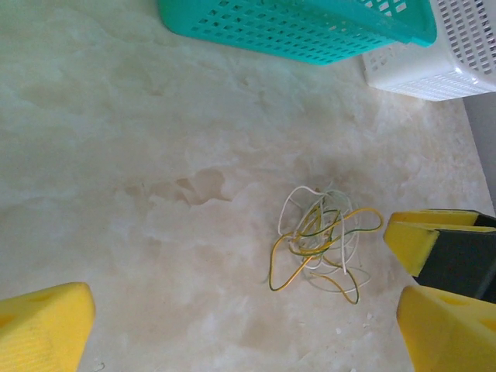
(1) Tell me whether the white basket seen at (457, 67) sits left of the fingers. True or false?
Solution: false
(2) How do I reposition the tool tip sideways and up or down so it's aimed at the teal basket seen at (312, 31) (cm)?
Solution: right: 5.4 centimetres, up: 7.9 centimetres
(3) On the wrist camera, does the arm need to shift up or down to be pointed dead at the white basket seen at (457, 67)?
Solution: up
(4) How far to go forward till I'm level with the teal basket seen at (312, 31) (cm)?
Solution: 20.8 centimetres
(5) Measured only along the gripper's pointing direction, how far away from the fingertips is the white basket seen at (457, 67) (cm)?
Solution: 24.7 centimetres
